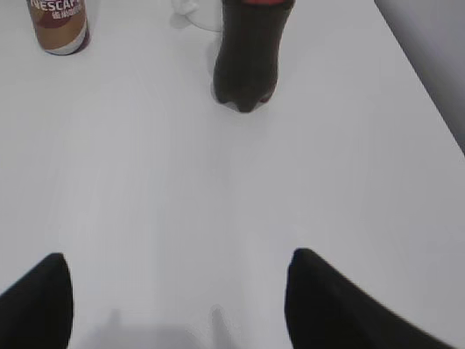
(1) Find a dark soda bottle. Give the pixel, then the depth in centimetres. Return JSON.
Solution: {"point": [249, 53], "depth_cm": 35}
